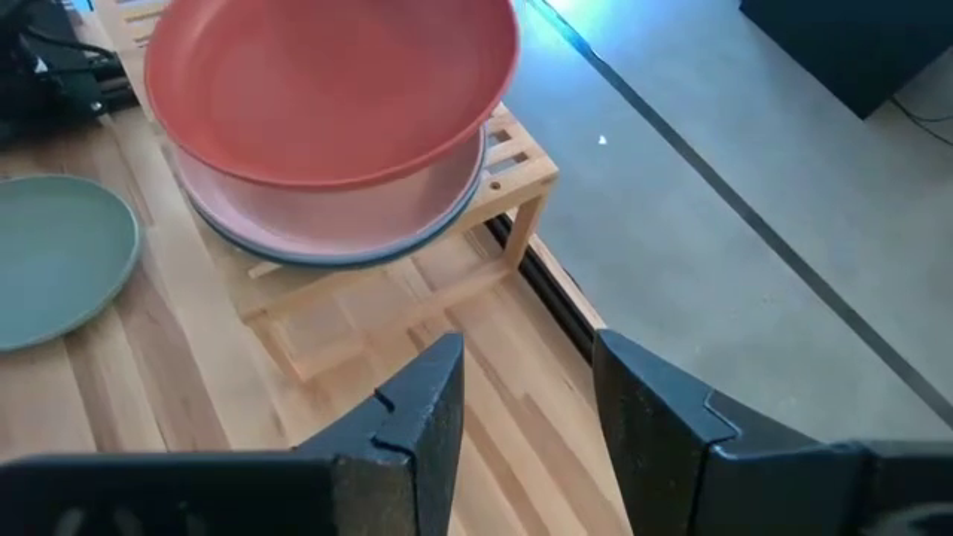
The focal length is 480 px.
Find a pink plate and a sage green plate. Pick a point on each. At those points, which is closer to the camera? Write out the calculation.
Pink plate: pixel (332, 228), depth ≈ 29.9 cm
Sage green plate: pixel (67, 221), depth ≈ 47.9 cm
Depths: 29.9 < 47.9
Answer: pink plate
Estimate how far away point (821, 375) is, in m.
1.516
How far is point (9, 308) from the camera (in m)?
0.432
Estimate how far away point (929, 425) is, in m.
1.485
